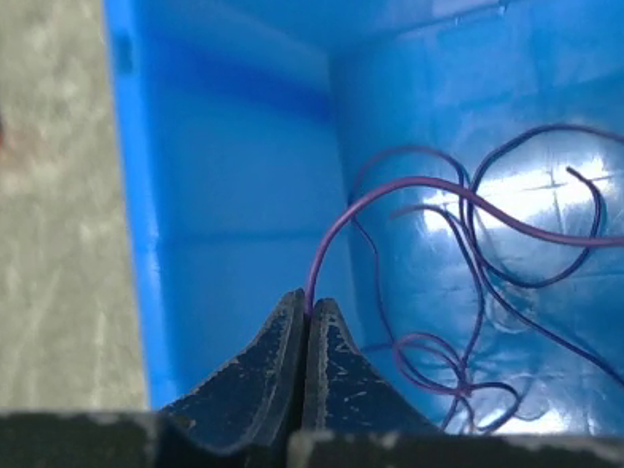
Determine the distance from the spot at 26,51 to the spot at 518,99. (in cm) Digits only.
27.9
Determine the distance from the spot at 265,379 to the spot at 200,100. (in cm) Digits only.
11.6
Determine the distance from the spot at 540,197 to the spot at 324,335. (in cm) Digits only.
13.7
